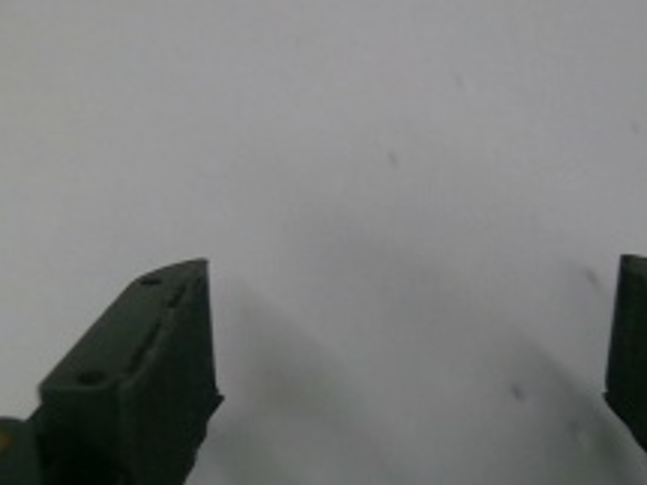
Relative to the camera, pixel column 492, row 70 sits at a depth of 0.15 m.
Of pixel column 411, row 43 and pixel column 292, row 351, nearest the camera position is pixel column 292, row 351.
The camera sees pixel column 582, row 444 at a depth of 0.12 m.
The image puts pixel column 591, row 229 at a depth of 0.13 m.
